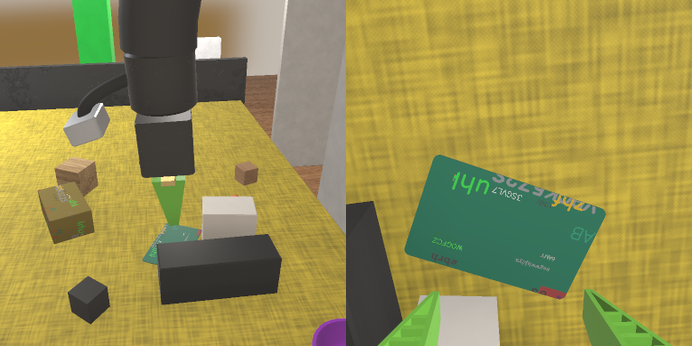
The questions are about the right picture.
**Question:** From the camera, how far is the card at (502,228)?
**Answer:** About 18 centimetres

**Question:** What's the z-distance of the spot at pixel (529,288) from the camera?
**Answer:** About 19 centimetres

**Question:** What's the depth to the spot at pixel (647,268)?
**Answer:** About 19 centimetres

